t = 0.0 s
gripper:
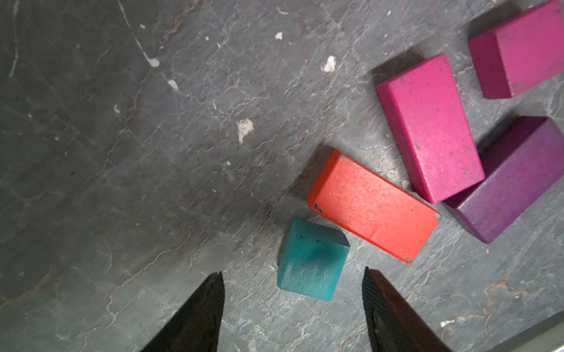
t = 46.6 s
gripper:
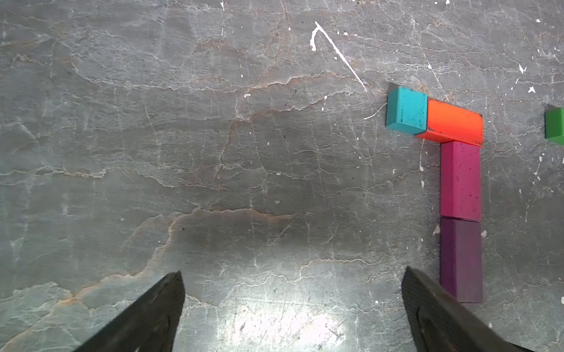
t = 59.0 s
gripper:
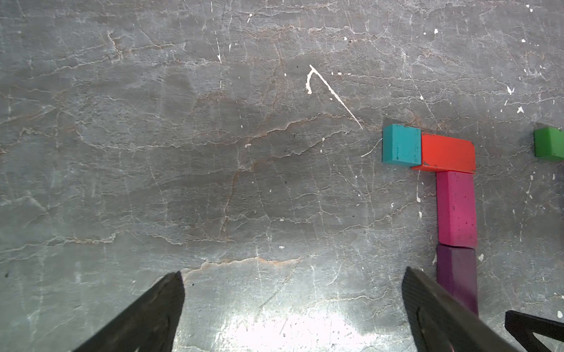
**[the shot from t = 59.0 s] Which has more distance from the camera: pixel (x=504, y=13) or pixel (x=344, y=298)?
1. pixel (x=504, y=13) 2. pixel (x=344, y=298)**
1

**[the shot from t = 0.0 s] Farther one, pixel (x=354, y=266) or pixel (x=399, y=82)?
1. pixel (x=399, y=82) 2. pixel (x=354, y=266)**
2

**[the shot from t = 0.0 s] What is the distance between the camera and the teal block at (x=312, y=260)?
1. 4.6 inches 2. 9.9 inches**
1

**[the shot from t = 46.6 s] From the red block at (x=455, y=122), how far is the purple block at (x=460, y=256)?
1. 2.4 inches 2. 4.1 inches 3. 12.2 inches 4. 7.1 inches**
2

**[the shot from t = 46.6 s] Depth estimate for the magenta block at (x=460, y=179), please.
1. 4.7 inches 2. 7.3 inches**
2

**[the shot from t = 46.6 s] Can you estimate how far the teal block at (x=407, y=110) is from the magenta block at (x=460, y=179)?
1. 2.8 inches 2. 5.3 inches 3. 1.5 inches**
1

